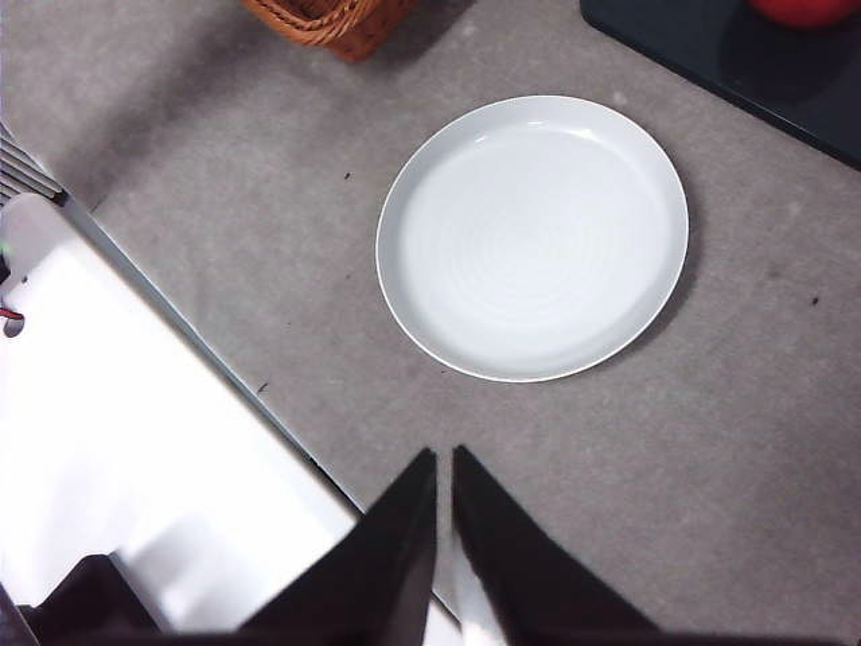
**From this vantage point, how far off is the wicker basket @ x=351, y=27?
a. 0.071 metres
b. 0.126 metres
c. 0.393 metres
d. 0.222 metres**
c. 0.393 metres

**What's the actual width across the plate @ x=533, y=228?
a. 0.103 metres
b. 0.185 metres**
b. 0.185 metres

**Report the depth value at the plate @ x=533, y=228.
a. 0.193 metres
b. 0.735 metres
c. 0.377 metres
d. 0.099 metres**
c. 0.377 metres

